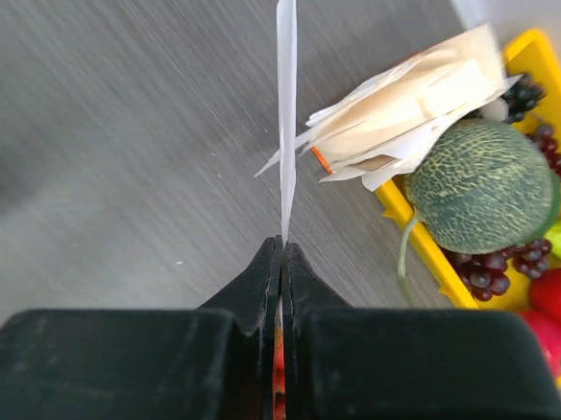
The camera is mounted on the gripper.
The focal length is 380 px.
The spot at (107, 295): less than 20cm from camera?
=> Nope.
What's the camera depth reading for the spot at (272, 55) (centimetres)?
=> 36.2cm.
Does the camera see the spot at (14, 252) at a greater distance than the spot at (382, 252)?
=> Nope.
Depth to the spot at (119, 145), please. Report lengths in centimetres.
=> 33.2cm.
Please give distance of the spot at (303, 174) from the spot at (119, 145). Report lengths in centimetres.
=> 17.5cm.
